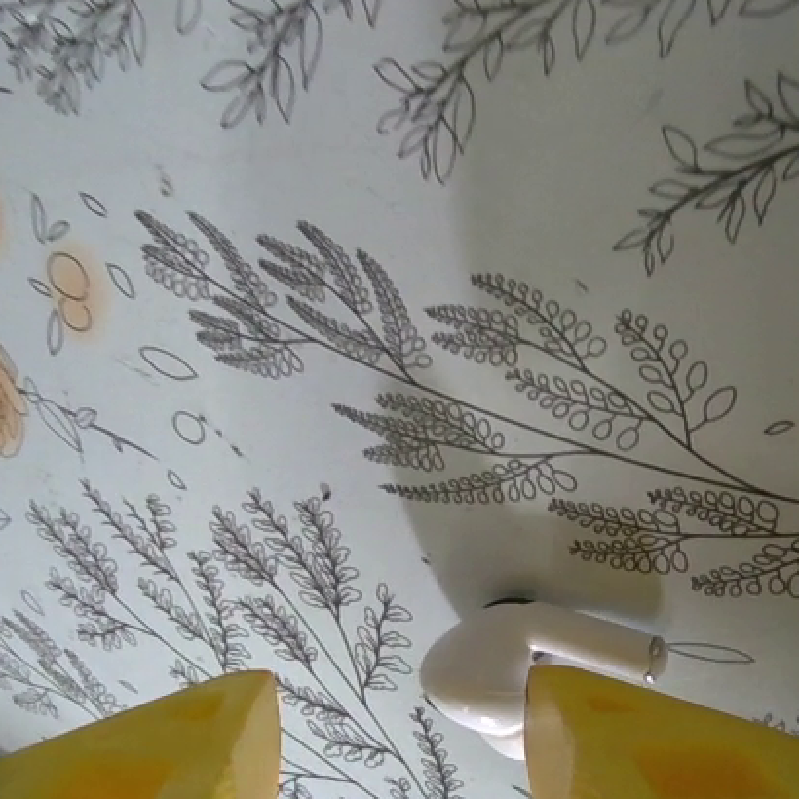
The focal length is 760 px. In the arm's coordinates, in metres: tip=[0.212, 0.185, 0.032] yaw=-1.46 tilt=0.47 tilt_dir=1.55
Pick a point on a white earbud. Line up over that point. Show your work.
White earbud: pixel (476, 667)
Going straight down, the gripper lands at: (452, 630)
Gap right in the picture ~ 0.005 m
Gap up in the picture ~ -0.004 m
Picture right, in the arm's axes = (cos(yaw), sin(yaw)) = (cos(-1.46), sin(-1.46)) = (0.111, -0.994)
Picture up, in the arm's axes = (-sin(yaw), cos(yaw)) = (0.994, 0.111)
Move = gap right * picture right + gap up * picture up = 0.005 * (0.111, -0.994) + (-0.004) * (0.994, 0.111) = (-0.003, -0.005) m
Goal = tip + move = (0.212, 0.185) + (-0.003, -0.005) = (0.209, 0.180) m
Distance to move = sqrt((-0.003)**2 + (-0.005)**2) = 0.006 m
Lined up to begin with (within 0.02 m)? 0.006 < 0.02, so yes
